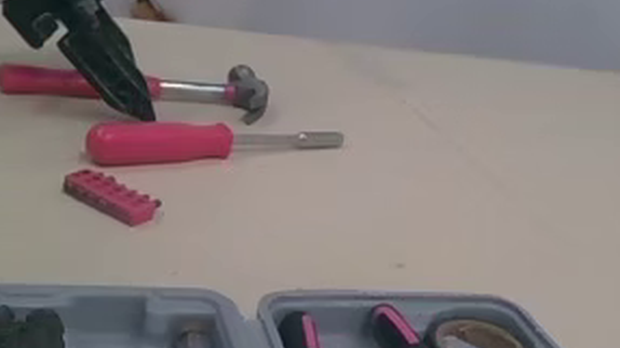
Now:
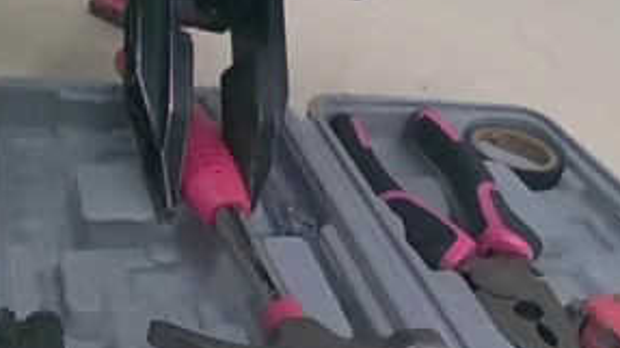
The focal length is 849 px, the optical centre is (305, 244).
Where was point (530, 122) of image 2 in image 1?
[501, 312]
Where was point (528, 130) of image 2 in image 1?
[498, 322]
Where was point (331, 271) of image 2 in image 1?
out of view
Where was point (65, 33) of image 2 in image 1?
[31, 219]
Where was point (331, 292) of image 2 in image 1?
out of view
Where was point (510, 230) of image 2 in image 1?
out of view
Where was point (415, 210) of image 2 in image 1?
out of view
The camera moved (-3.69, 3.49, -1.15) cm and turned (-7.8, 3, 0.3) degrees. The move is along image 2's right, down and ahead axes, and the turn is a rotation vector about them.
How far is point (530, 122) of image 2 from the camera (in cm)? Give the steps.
In image 1: (501, 312)
Lens distortion: small
Corrected for the turn = (501, 312) rotated by (7.8, -3, -0.3) degrees = (454, 195)
Disparity in x = 454 - 530 = -76 px
Pixels from centre = 454 - 305 = 149 px
Depth = (focal length * move right - pixels from centre * move ahead) / disparity = (849 * (-3.69) - 149 * (-1.15)) / (-76) = (-3132.81 - (-171.35)) / (-76) = -2961.46 / (-76) = 39.0 cm
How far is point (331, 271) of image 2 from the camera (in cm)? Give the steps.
In image 1: out of view, so can't triangulate
Estimated depth: about 26.2 cm
